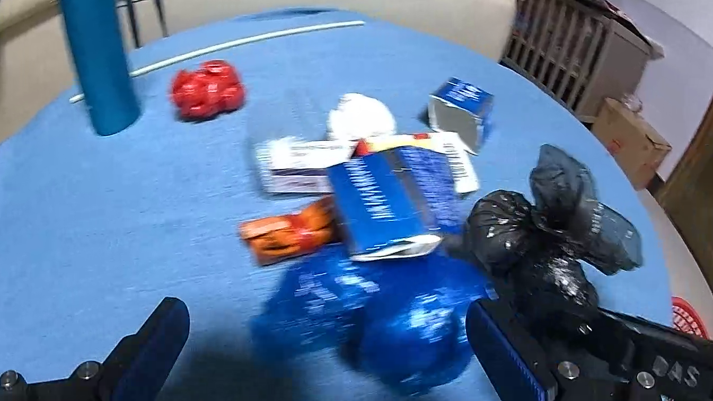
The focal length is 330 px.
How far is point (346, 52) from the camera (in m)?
0.471
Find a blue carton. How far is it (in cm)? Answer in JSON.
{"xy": [384, 204], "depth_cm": 16.1}
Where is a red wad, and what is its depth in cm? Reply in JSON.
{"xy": [207, 98], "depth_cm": 29.4}
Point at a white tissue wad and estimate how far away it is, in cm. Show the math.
Position in the image: (360, 114)
Edges: (327, 116), (393, 116)
Span in pixels = 393 - 327 = 66 px
Real span ≈ 5.7 cm
Distance from the camera = focal length * real span / span in pixels = 330 * 5.7 / 66 = 28.5 cm
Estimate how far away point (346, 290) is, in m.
0.150
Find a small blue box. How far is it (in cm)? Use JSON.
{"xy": [460, 105], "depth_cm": 29.7}
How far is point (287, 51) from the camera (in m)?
0.461
